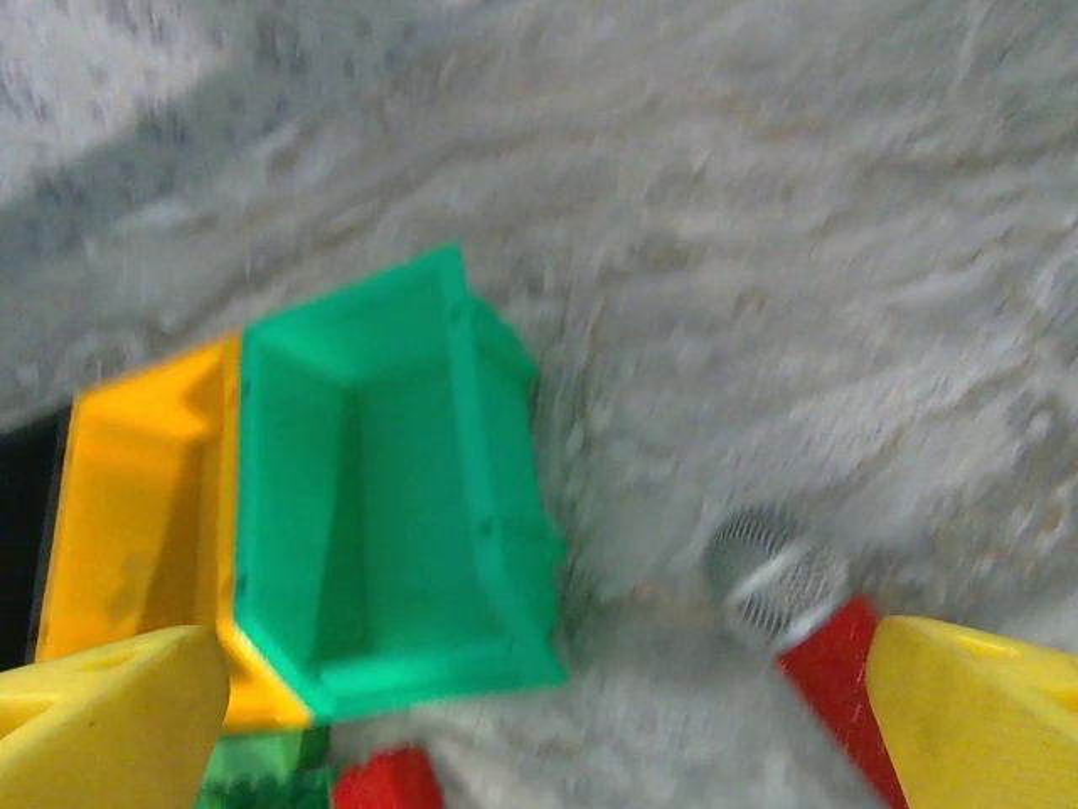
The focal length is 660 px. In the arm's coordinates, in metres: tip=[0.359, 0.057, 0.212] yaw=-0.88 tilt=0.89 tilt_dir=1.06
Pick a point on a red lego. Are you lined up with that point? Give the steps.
Red lego: at (388, 782)
Spot straight below the gripper: (749, 653)
Error right in the picture ≈ -0.147 m
Error up in the picture ≈ -0.047 m
Picture right, in the arm's axes = (cos(yaw), sin(yaw)) = (cos(-0.88), sin(-0.88)) = (0.637, -0.771)
Picture up, in the arm's axes = (-sin(yaw), cos(yaw)) = (0.771, 0.637)
Move = error right × picture right + error up × picture up = -0.147 × (0.637, -0.771) + (-0.047) × (0.771, 0.637) = (-0.130, 0.083) m
Goal = tip + move = (0.359, 0.057) + (-0.130, 0.083) = (0.229, 0.140) m
Length of the move = √((-0.130)² + 0.083²) = 0.154 m
Lined up (within 0.02 m)? 0.154 ≥ 0.02, so no
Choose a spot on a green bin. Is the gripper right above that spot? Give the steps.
Green bin: at (379, 489)
Spot straight below the gripper: (749, 653)
Error right in the picture ≈ -0.178 m
Error up in the picture ≈ 0.086 m
Picture right, in the arm's axes = (cos(yaw), sin(yaw)) = (cos(-0.88), sin(-0.88)) = (0.637, -0.771)
Picture up, in the arm's axes = (-sin(yaw), cos(yaw)) = (0.771, 0.637)
Move = error right × picture right + error up × picture up = -0.178 × (0.637, -0.771) + 0.086 × (0.771, 0.637) = (-0.047, 0.192) m
Goal = tip + move = (0.359, 0.057) + (-0.047, 0.192) = (0.312, 0.249) m
Length of the move = √((-0.047)² + 0.192²) = 0.198 m
Lined up (within 0.02 m)? 0.198 ≥ 0.02, so no
